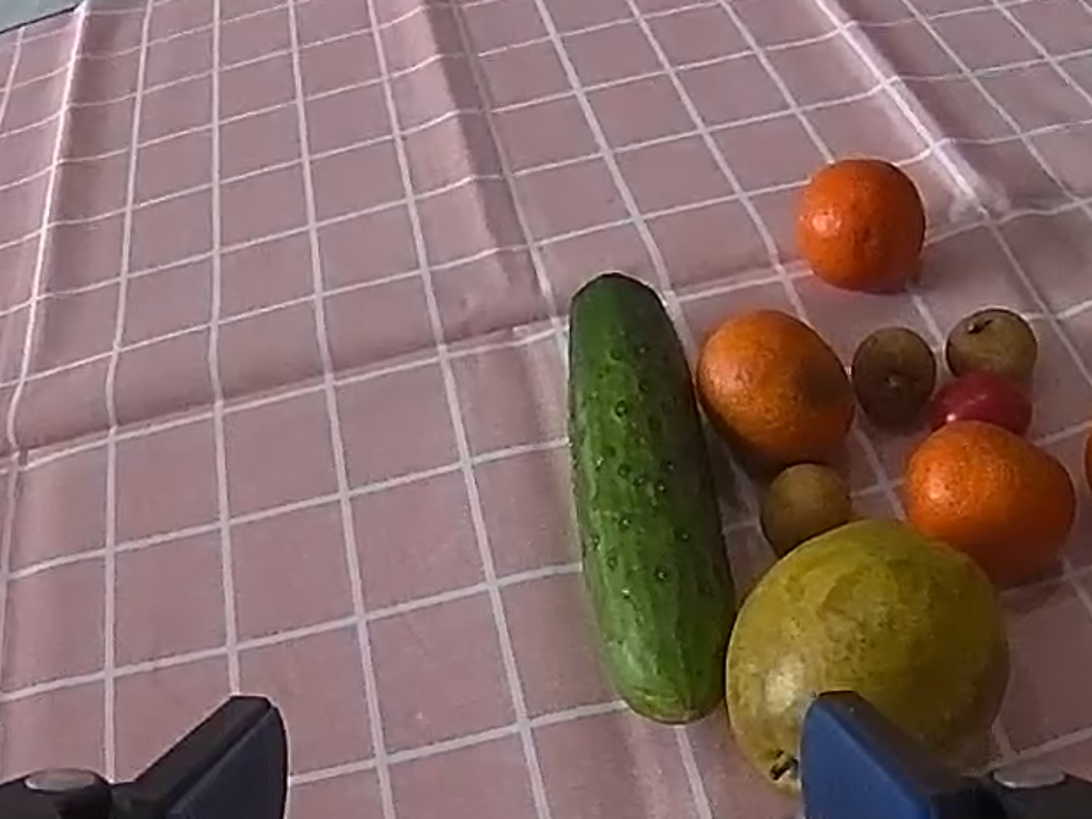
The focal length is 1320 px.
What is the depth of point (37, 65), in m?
0.63
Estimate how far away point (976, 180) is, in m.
0.45
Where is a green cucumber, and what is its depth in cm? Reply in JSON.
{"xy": [646, 508], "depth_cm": 33.3}
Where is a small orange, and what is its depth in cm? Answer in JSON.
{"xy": [862, 215], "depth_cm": 39.7}
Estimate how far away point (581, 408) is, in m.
0.37
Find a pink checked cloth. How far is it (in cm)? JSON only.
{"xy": [99, 373], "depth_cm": 44.8}
